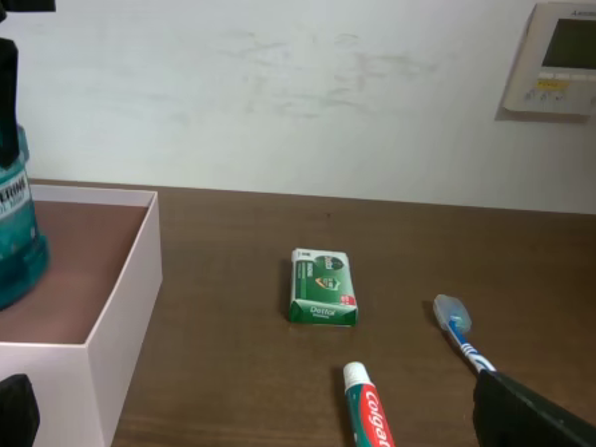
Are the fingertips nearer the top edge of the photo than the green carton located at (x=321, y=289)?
no
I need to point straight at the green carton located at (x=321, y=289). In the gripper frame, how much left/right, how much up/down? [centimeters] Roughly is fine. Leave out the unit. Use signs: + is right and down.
(7, 13)
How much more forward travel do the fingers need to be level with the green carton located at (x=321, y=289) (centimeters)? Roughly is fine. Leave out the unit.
26
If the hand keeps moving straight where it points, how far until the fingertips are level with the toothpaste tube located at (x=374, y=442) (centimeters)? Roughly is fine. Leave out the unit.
11
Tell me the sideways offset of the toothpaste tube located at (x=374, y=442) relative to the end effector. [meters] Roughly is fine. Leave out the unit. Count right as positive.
0.08
